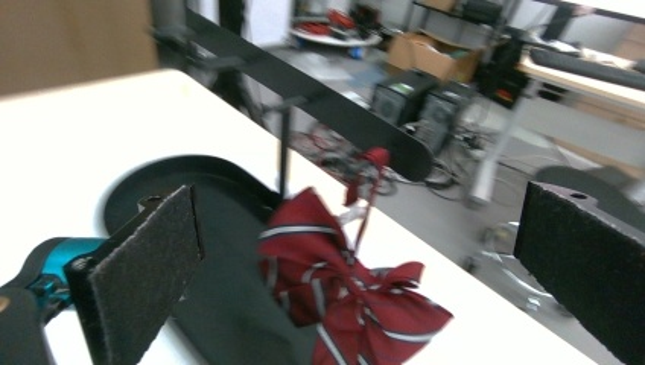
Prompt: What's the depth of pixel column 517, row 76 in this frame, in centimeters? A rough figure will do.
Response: 231 cm

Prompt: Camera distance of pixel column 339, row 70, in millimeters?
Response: 2564 mm

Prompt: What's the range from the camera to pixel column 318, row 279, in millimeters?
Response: 219 mm

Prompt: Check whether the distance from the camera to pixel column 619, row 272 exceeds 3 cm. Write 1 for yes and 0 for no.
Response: 1

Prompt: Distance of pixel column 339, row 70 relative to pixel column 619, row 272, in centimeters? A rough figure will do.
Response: 265 cm

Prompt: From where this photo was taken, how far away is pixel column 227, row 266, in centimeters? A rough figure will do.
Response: 32 cm

